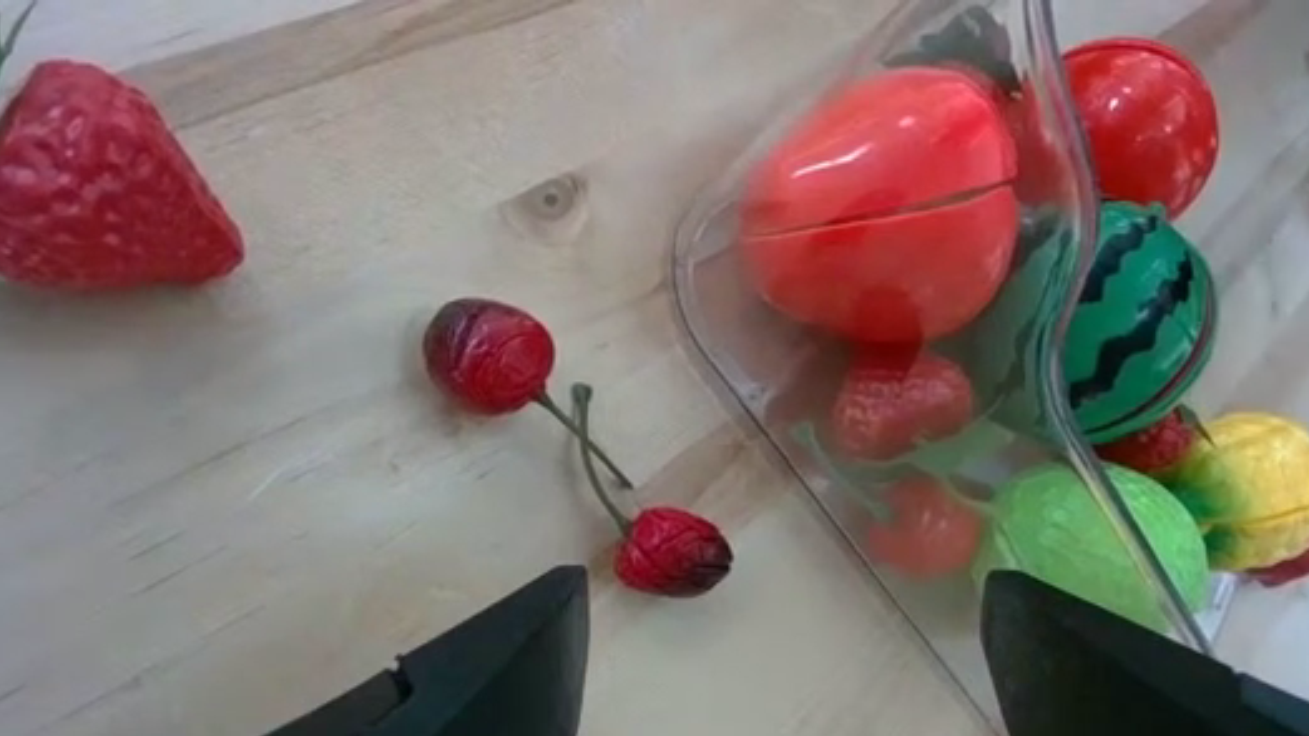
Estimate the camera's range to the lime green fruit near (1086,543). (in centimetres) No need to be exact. 19cm from the camera.
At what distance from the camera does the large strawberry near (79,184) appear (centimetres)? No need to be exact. 11cm from the camera.
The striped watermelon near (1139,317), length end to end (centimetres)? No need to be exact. Somewhere around 5cm.
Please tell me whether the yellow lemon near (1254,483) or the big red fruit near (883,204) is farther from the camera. The yellow lemon is the more distant one.
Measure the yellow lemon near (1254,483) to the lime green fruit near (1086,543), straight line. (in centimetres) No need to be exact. I'd say 9cm.
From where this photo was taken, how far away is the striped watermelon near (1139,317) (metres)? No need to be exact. Around 0.18m.
